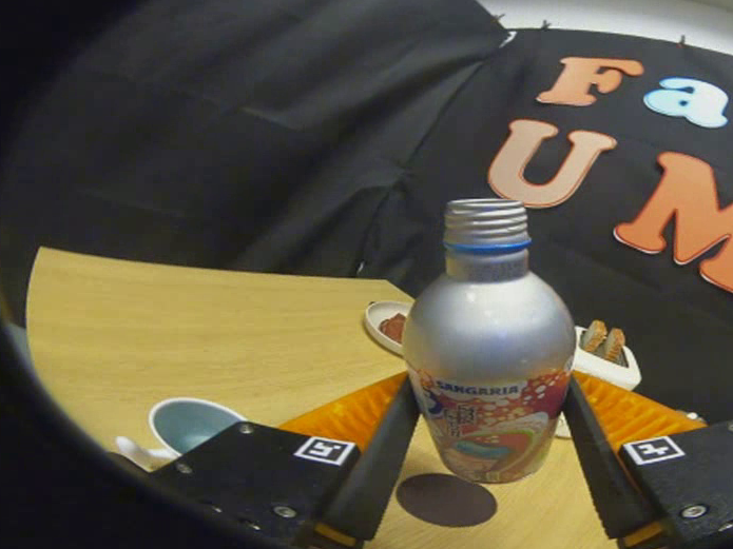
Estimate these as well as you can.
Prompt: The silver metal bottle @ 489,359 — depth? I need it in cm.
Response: 9.7 cm

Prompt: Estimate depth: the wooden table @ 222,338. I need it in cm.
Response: 43.5 cm

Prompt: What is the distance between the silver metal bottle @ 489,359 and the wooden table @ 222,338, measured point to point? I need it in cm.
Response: 42.0 cm

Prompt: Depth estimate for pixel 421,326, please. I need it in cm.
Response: 11.4 cm

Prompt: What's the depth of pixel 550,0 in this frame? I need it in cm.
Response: 75.6 cm

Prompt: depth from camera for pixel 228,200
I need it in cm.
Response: 77.7 cm

